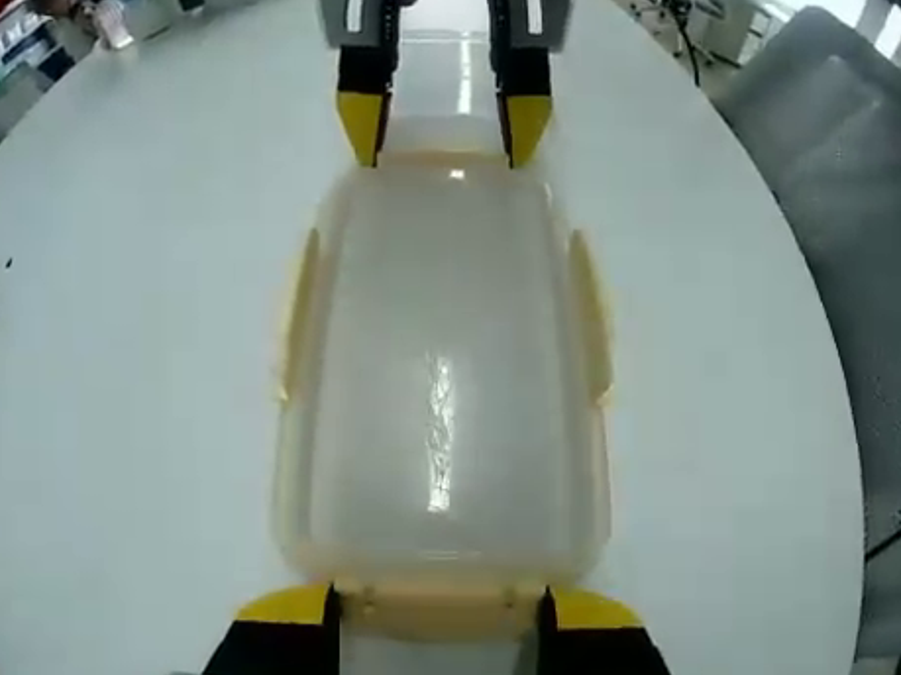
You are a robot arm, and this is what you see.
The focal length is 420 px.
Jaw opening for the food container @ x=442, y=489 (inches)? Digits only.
4.4
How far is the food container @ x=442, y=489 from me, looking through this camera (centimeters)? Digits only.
12.4
